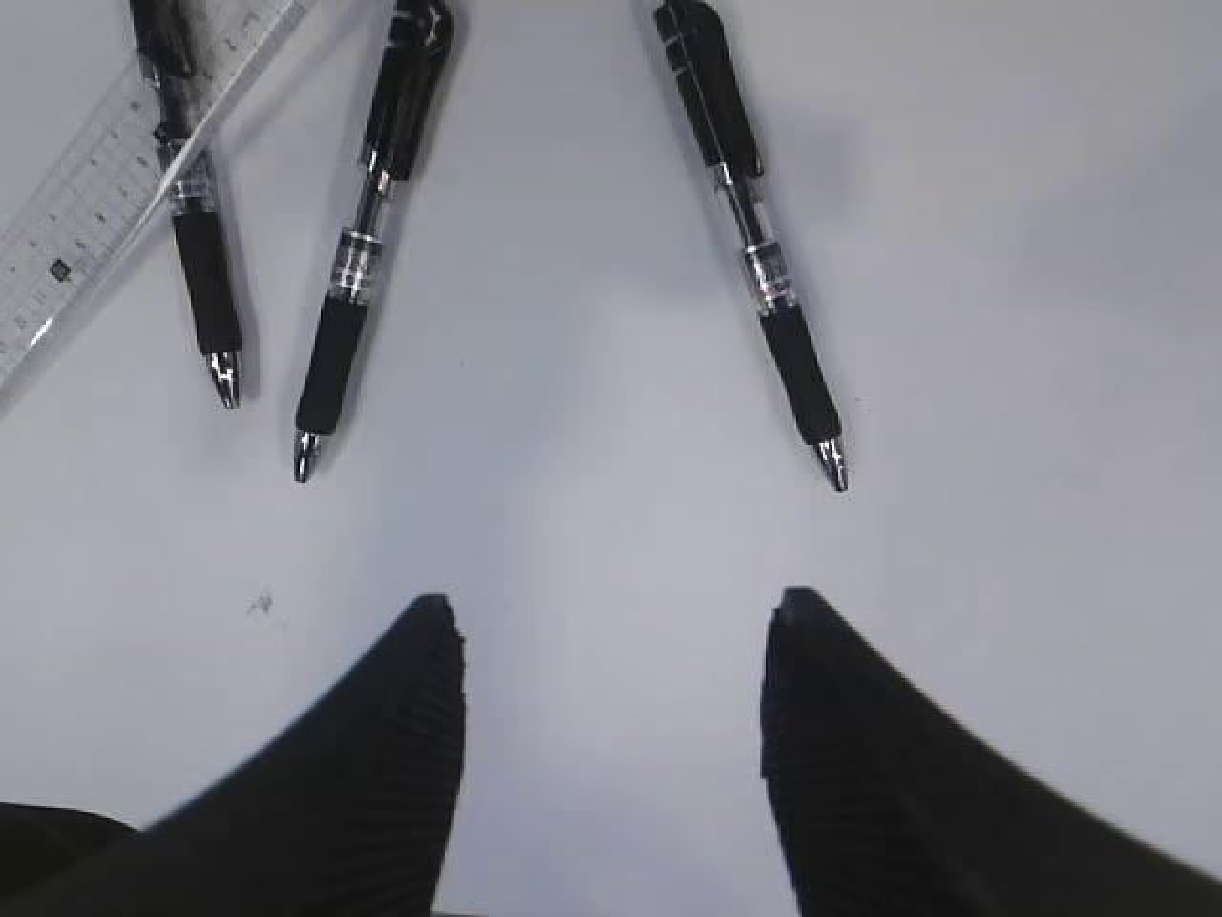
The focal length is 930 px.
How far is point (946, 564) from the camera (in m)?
0.273
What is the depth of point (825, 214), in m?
0.258
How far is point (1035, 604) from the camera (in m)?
0.274
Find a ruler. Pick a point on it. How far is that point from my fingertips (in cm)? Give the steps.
Where the fingertips would meet: at (605, 619), depth ≈ 12.1 cm
Ruler: at (104, 190), depth ≈ 25.8 cm
Forward = object depth − fingertip depth = 25.8 − 12.1 = 13.7 cm
Right of the fingertips ≈ -13.8 cm
Down from the fingertips ≈ -8.9 cm
Total distance = √(forward² + right² + down²) = √(13.7² + (-13.8)² + (-8.9)²) = 21.4 cm
